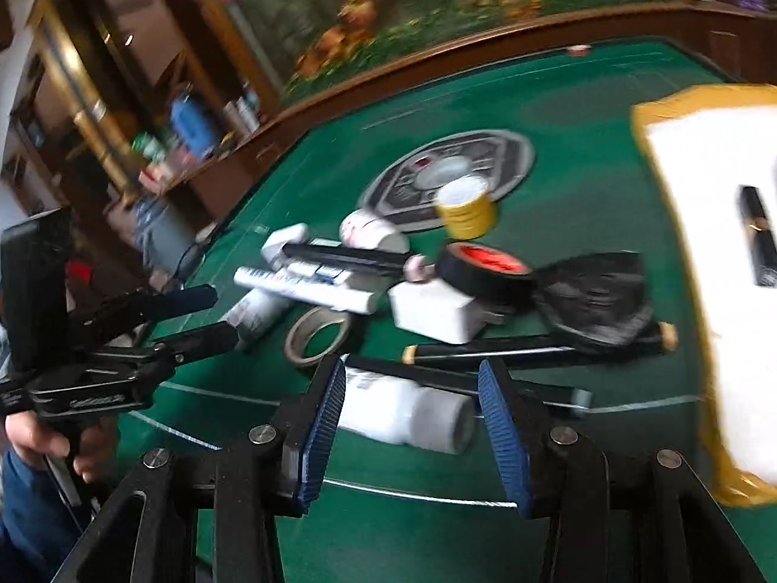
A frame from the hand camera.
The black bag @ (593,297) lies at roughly 15.7cm from the camera.
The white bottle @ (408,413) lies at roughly 16.2cm from the camera.
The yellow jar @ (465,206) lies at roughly 26.5cm from the camera.
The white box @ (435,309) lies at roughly 19.9cm from the camera.
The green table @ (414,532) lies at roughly 14.3cm from the camera.
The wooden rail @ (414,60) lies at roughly 118.3cm from the camera.
